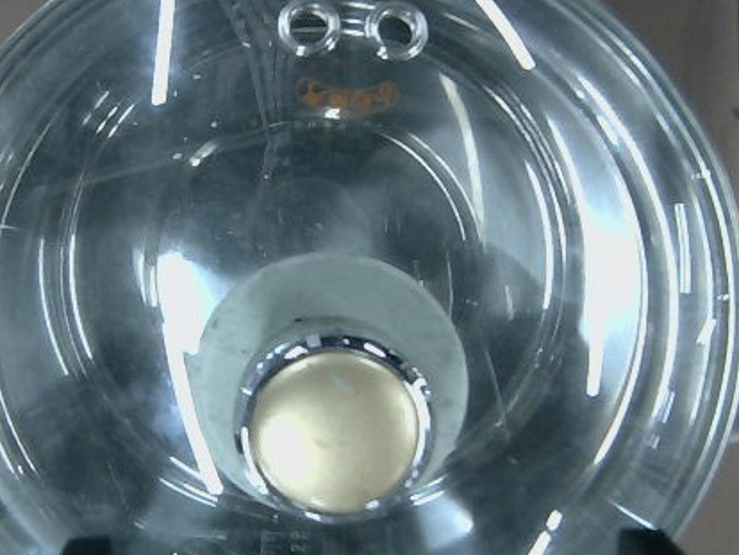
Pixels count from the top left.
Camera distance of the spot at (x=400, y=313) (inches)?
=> Approx. 8.0 inches.
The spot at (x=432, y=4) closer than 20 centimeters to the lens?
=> No.
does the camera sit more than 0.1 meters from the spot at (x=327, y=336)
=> Yes.
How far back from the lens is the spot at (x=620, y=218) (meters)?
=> Approx. 0.257 meters.
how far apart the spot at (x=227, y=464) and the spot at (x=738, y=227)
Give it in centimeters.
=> Approx. 15.5 centimeters.
